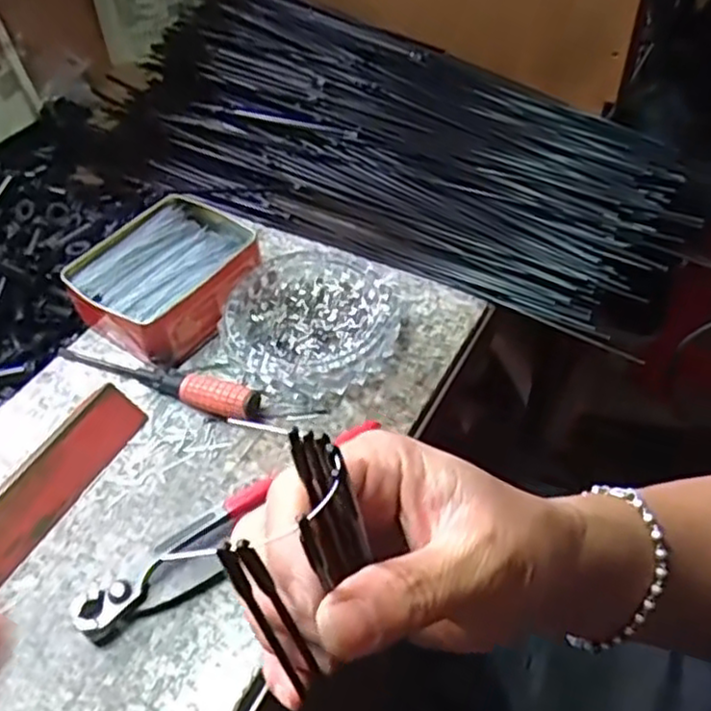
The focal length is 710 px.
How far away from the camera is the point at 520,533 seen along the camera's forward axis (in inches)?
8.76

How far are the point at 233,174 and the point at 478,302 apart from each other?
0.28 m

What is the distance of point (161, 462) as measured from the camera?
1.515 ft

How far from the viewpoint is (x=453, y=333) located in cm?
52.1

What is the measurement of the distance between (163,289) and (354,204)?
0.20 meters

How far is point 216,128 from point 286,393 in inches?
13.80

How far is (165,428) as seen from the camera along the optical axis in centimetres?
47.9

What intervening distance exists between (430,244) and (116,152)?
1.207ft

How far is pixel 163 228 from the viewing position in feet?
1.83

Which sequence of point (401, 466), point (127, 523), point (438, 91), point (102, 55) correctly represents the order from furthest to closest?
point (102, 55), point (438, 91), point (127, 523), point (401, 466)

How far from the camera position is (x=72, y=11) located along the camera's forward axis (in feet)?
2.67

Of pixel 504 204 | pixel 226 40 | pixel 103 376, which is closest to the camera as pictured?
pixel 103 376

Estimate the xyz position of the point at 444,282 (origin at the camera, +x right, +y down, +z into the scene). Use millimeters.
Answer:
(70, -58, 559)

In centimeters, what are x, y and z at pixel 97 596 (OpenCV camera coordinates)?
(-13.9, 12.9, 39.3)

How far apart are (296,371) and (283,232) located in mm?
186

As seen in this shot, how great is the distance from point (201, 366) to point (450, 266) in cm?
21.2

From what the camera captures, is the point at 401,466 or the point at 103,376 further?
the point at 103,376

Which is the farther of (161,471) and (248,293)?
(248,293)

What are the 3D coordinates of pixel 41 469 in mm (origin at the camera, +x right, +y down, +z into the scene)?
(-193, 69, 442)

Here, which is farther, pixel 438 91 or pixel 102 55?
pixel 102 55

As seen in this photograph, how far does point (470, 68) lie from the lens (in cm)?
70.8

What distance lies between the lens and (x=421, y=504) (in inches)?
9.02

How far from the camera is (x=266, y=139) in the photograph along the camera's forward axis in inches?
27.16
